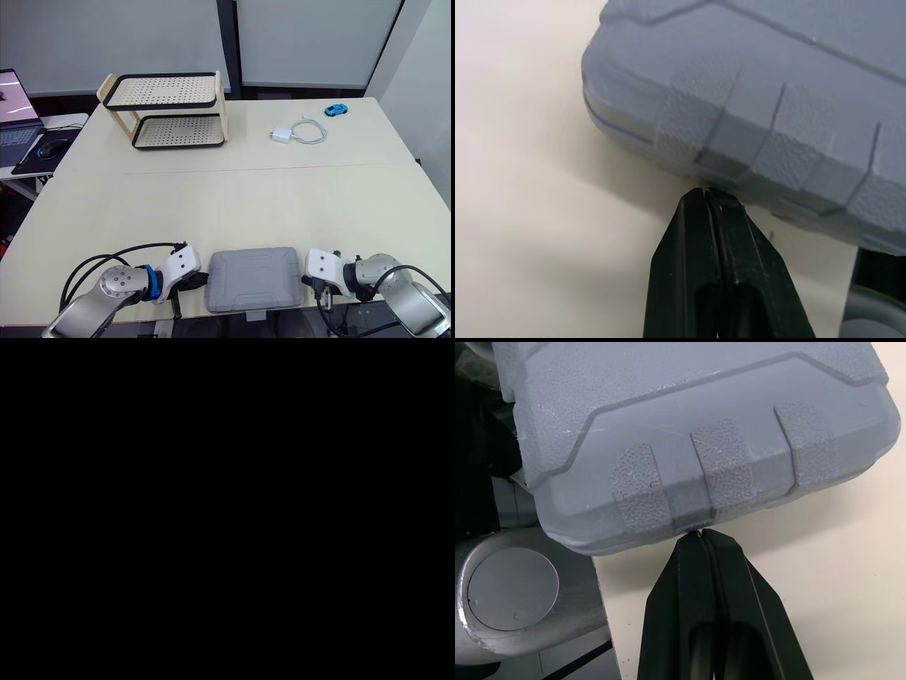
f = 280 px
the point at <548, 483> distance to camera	73 mm
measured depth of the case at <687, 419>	73 mm
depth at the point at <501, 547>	216 mm
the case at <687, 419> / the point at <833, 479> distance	47 mm
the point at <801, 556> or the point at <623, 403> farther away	the point at <801, 556>
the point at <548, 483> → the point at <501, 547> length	182 mm
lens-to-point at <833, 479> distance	81 mm
